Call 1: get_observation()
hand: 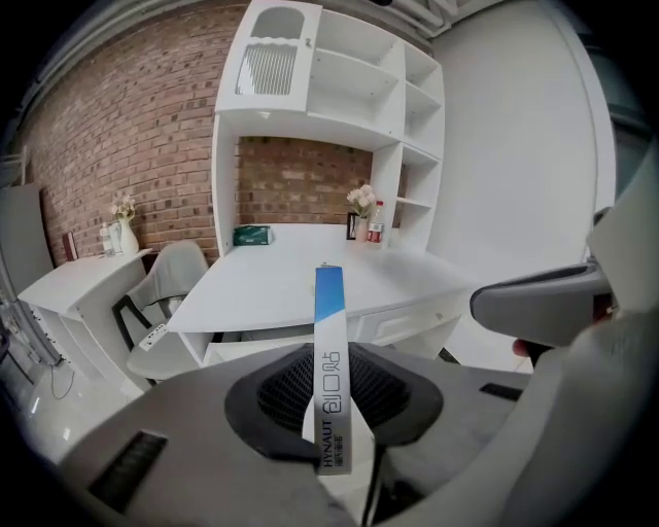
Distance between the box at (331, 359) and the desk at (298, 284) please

31.6 cm

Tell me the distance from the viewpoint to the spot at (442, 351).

91.9 cm

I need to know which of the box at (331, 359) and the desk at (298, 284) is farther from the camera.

The desk

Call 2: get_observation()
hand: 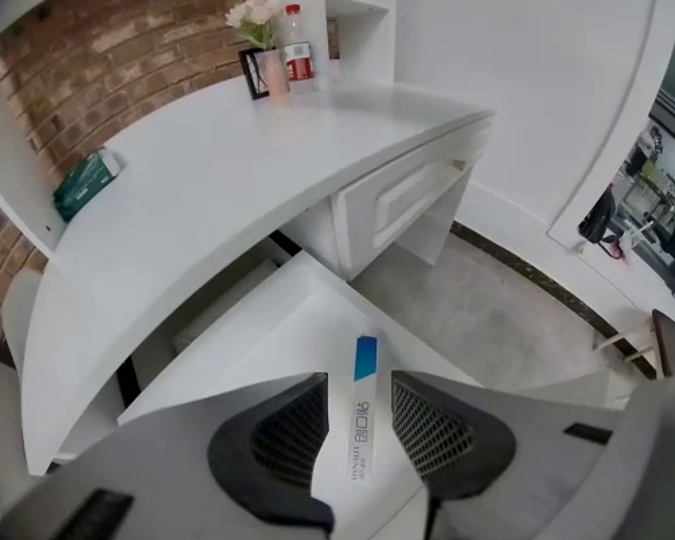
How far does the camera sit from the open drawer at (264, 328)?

27.4 cm

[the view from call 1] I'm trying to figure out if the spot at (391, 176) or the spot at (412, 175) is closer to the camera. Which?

The spot at (391, 176)

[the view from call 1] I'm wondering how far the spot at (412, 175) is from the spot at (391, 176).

32.4 cm

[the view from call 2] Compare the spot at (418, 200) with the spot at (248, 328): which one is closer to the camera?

The spot at (248, 328)

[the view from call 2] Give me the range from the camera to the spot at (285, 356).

26.7 cm

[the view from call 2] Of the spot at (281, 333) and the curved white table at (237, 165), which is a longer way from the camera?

The spot at (281, 333)

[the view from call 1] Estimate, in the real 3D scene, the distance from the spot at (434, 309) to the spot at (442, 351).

89.3 cm

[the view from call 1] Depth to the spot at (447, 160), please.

86.9 cm

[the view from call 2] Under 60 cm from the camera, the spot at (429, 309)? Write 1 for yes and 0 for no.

0

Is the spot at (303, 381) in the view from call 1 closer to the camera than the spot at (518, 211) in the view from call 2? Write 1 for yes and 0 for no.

1

